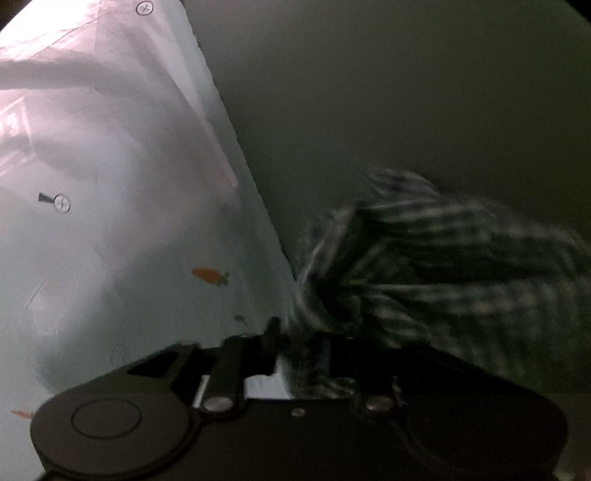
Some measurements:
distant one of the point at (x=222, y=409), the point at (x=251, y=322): the point at (x=251, y=322)
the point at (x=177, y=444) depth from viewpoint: 4.1 cm
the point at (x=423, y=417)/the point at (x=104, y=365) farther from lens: the point at (x=104, y=365)
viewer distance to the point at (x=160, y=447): 3.9 cm
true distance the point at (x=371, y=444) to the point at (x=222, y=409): 3.3 cm
